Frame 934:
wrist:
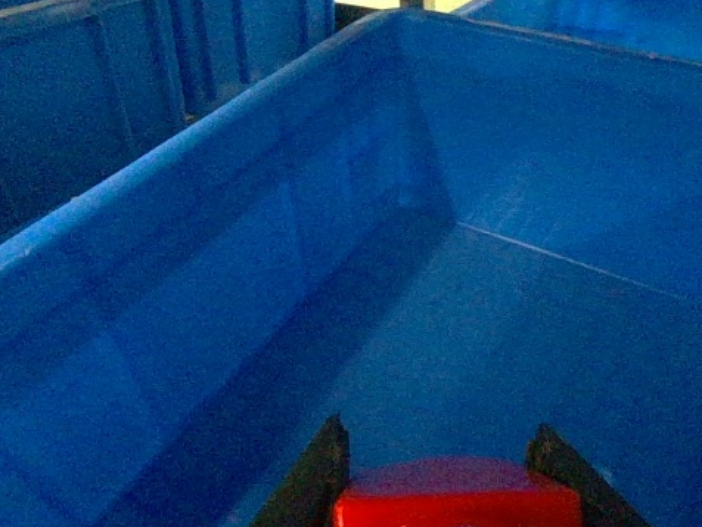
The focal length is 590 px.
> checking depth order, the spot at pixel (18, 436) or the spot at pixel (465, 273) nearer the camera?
The spot at pixel (18, 436).
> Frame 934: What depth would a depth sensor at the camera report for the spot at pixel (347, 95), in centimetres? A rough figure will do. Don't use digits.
Thirty-nine centimetres.
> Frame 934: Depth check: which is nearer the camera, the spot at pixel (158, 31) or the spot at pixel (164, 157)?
The spot at pixel (164, 157).
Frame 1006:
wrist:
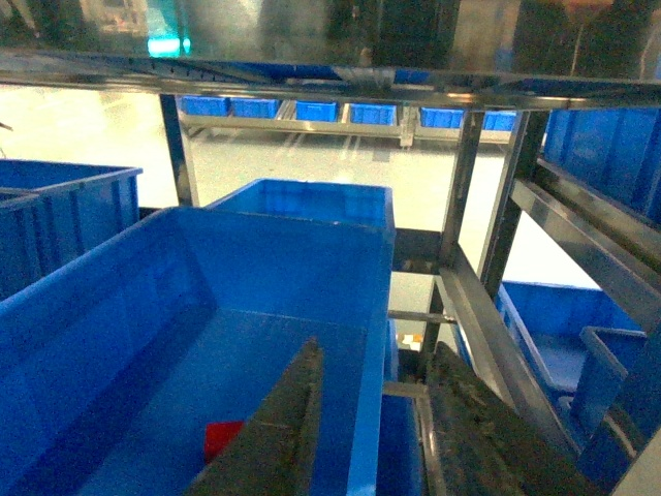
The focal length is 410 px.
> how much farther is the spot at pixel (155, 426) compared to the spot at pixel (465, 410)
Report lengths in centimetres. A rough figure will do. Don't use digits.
Thirty-seven centimetres.
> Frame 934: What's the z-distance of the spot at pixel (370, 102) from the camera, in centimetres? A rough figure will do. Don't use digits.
Forty-one centimetres.
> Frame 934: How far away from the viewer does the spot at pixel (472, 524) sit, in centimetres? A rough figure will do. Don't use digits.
Seven centimetres.
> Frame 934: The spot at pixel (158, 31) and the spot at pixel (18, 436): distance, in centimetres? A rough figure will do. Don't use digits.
Forty-eight centimetres.
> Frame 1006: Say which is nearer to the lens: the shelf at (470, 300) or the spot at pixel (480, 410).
The spot at pixel (480, 410).
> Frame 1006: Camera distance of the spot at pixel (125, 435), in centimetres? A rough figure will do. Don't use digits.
Forty-three centimetres.
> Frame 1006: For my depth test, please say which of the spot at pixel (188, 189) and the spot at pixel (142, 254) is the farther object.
The spot at pixel (188, 189).
